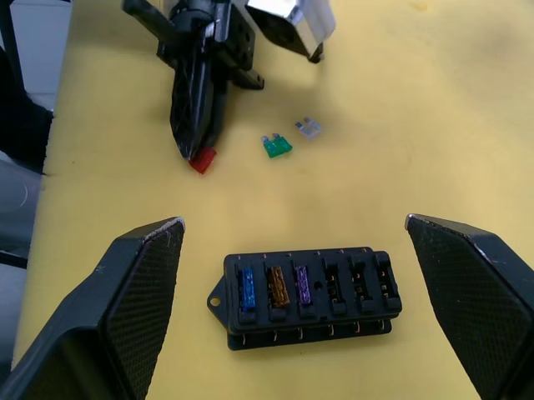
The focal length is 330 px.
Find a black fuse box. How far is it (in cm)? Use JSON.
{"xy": [318, 305], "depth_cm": 16.6}
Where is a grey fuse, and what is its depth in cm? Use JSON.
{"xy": [309, 127], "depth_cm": 25.7}
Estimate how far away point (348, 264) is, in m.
0.179
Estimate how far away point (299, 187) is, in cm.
23.1
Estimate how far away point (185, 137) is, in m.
0.208
